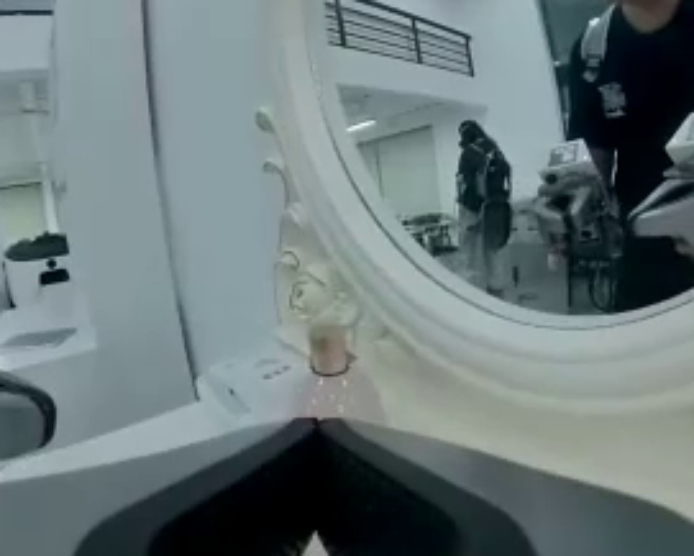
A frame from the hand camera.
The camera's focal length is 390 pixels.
What distance separates point [39, 344] from the camera? A rough figure will do.
965 millimeters.
In terms of depth, which comes first from the camera: point [308, 83] or point [52, 239]?
Point [308, 83].
Distance between point [411, 42] and point [308, 83] please
A rough figure will do.
125 millimeters.
